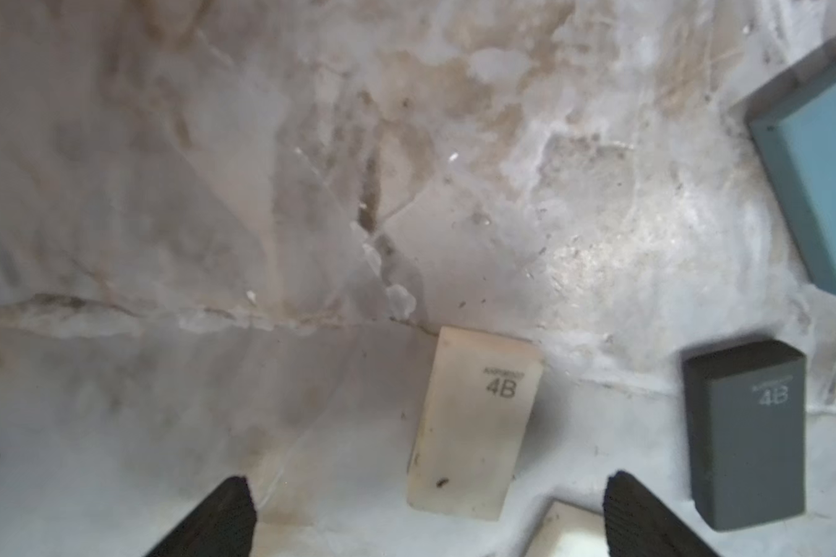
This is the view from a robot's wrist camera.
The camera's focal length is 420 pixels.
### The dark grey eraser @ (744, 439): how long?
Measured end to end, the dark grey eraser @ (744, 439) is approximately 45 mm.

### What's the biggest dimension of the small white rectangular eraser @ (476, 420)?
The longest measurement of the small white rectangular eraser @ (476, 420) is around 47 mm.

### Estimate, in the real 3D scene, the distance from the small white rectangular eraser @ (476, 420) to the dark grey eraser @ (744, 439).
The distance separating the small white rectangular eraser @ (476, 420) and the dark grey eraser @ (744, 439) is roughly 64 mm.

### how wide would u say the small white rectangular eraser @ (476, 420) is
The width of the small white rectangular eraser @ (476, 420) is 26 mm.

